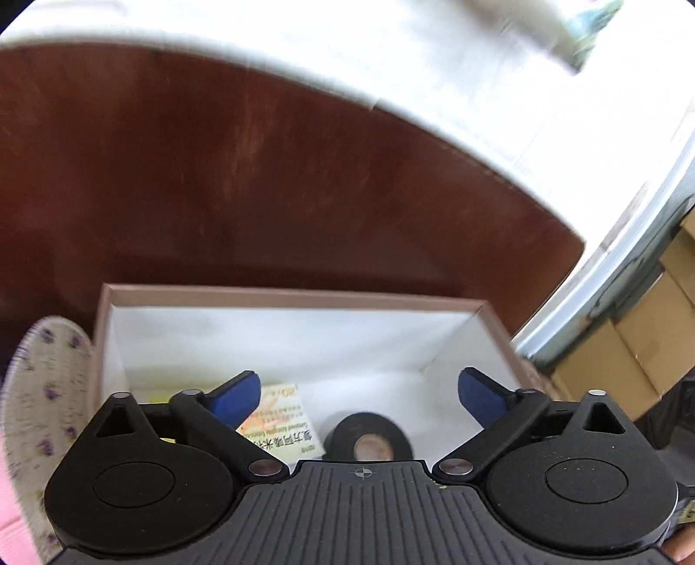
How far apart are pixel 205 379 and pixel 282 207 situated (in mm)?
142

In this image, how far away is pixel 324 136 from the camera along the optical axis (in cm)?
14.1

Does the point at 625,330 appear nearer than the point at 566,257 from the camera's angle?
No

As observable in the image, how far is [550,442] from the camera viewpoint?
6.0 cm

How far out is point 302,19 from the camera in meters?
0.116

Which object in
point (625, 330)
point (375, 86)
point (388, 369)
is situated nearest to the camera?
point (375, 86)

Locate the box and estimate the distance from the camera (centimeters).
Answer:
(282, 296), 18.9 centimeters

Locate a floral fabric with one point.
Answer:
(44, 391)

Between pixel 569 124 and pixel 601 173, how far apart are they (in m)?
0.145

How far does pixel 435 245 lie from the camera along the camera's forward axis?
0.229 meters

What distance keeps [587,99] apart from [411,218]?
246 mm

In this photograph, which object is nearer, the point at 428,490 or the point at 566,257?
the point at 428,490

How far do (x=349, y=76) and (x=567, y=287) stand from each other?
0.590m

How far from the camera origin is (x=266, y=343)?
21.5 cm

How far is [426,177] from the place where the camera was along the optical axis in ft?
0.596

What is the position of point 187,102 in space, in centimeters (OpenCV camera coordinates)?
(-7.2, -8.0, 10.3)

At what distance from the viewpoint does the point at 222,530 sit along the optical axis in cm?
3.9

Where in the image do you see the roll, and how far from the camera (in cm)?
(369, 441), 25.1 cm

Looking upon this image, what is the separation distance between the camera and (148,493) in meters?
0.043

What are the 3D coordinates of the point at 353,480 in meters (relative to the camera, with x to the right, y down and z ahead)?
(-0.001, 0.035, 0.055)
